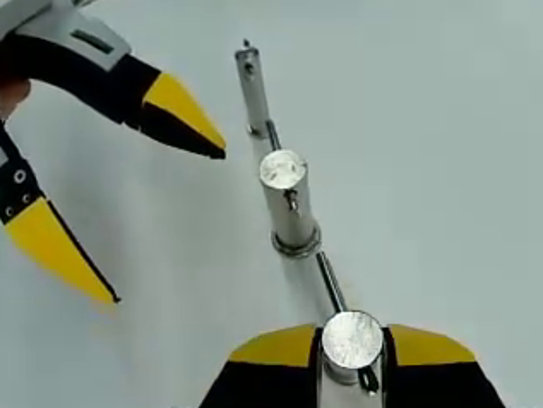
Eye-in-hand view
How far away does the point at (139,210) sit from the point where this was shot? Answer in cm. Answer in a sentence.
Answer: It's 22.2 centimeters away.
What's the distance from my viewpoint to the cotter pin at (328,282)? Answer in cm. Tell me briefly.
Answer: Roughly 17.4 centimeters from the viewpoint.
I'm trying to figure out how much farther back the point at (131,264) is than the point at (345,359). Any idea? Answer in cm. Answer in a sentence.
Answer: It's 10.0 centimeters deeper.
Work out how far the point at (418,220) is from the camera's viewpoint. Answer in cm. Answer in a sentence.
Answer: It's about 19.3 centimeters away.
